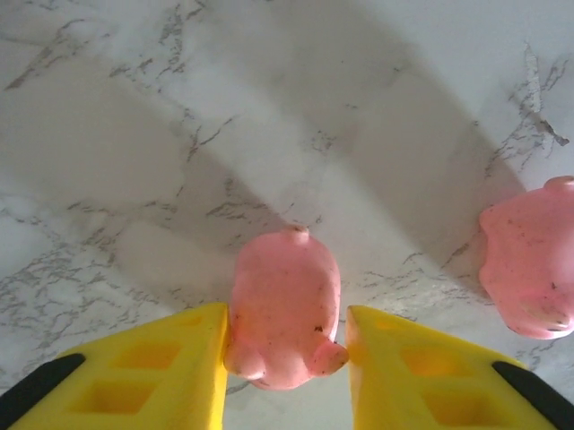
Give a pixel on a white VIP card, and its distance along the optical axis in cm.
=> no white VIP card in view
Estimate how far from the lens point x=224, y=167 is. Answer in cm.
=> 10.5
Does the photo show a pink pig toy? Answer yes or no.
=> yes
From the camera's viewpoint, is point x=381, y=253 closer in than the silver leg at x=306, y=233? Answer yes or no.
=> not in the image
